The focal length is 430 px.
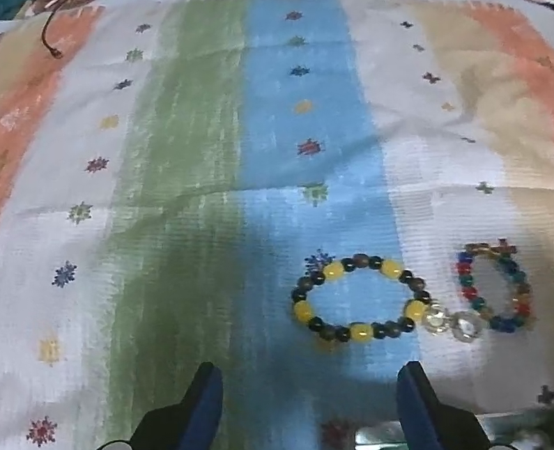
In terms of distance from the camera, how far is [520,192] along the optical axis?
31.3cm

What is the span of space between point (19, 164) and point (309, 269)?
0.971 feet

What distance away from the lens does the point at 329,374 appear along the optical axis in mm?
241

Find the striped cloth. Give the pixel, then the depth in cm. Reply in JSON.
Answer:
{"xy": [175, 171], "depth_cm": 34.1}

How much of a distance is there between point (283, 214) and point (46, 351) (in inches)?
7.60

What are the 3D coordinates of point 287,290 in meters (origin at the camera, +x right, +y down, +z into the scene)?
(0.007, 0.042, 0.275)

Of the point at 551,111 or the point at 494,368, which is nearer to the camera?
the point at 494,368

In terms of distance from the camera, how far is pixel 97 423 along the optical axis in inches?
8.62

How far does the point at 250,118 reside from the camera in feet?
1.24

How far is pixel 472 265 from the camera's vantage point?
27.9cm

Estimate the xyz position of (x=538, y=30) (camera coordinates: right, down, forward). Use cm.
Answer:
(37.5, -29.9, 50.1)

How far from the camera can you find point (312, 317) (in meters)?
0.26

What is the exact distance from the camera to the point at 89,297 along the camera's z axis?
0.27m

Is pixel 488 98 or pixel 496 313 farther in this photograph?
pixel 488 98

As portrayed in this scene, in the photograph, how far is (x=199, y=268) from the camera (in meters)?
0.28

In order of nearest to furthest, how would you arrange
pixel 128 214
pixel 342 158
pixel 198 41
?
pixel 128 214, pixel 342 158, pixel 198 41

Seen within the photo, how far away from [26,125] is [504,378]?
0.49 meters

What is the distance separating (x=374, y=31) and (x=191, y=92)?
23.1 centimetres
